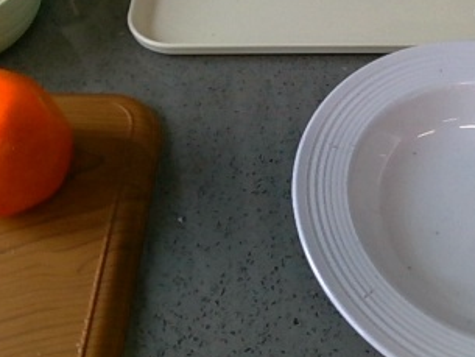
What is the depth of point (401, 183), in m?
0.349
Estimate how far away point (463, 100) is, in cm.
37.3
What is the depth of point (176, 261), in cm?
32.8
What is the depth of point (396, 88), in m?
0.360
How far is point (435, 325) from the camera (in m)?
0.276
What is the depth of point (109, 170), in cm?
34.5
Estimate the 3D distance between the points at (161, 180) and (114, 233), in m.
0.051
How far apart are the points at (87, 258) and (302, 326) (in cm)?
11.4
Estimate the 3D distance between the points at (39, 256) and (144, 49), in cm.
17.1
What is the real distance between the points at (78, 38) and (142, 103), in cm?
10.8
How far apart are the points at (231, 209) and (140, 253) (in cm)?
5.4
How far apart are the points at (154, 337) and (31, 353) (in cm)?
5.6
